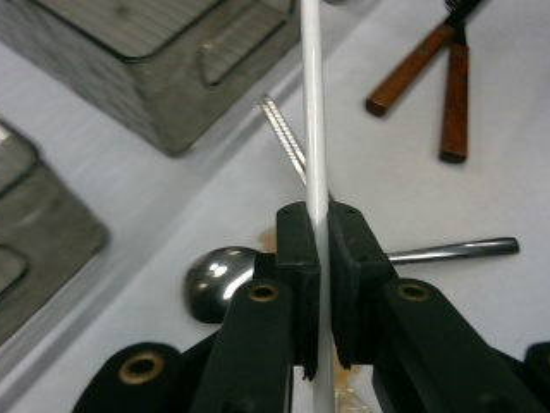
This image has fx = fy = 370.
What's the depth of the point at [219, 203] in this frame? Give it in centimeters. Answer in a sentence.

In this image, the depth of the point at [219, 203] is roughly 21.7 cm.

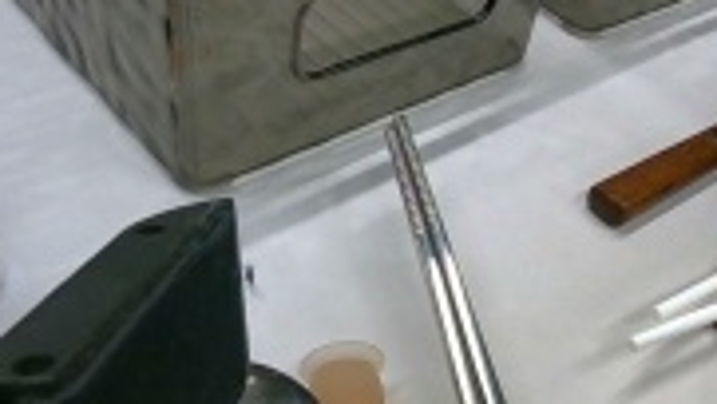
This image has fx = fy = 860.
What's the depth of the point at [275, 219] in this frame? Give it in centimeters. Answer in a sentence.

In this image, the depth of the point at [275, 219] is roughly 26.6 cm.

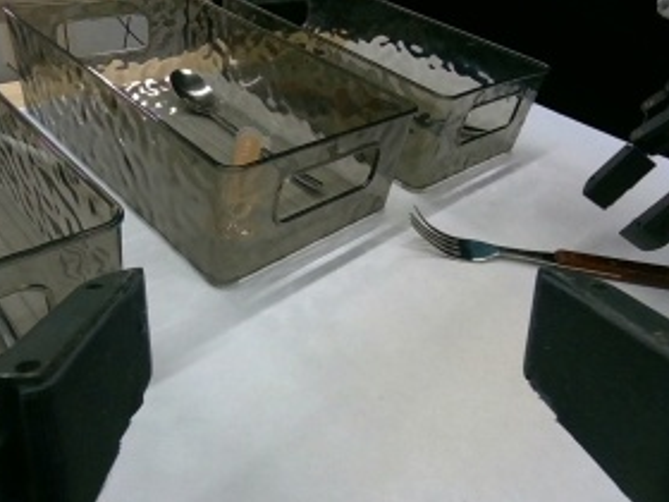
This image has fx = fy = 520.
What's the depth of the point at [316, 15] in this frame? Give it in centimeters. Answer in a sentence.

In this image, the depth of the point at [316, 15] is roughly 57.4 cm.

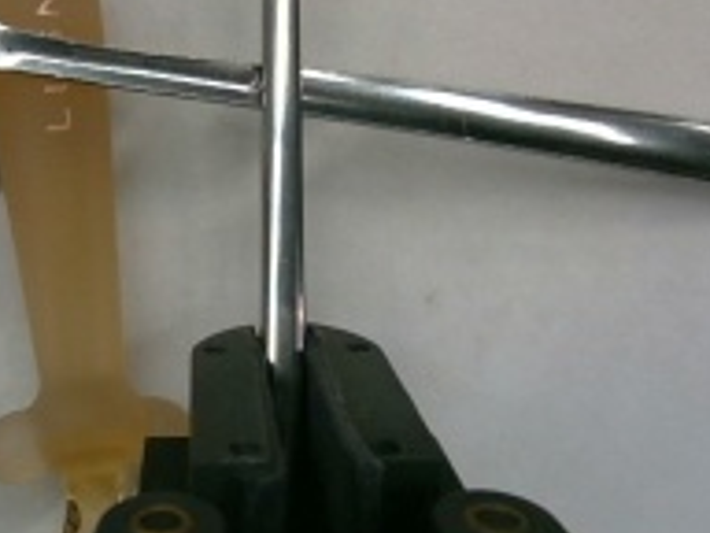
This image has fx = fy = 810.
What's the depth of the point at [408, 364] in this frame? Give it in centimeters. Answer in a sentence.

In this image, the depth of the point at [408, 364] is roughly 11.8 cm.

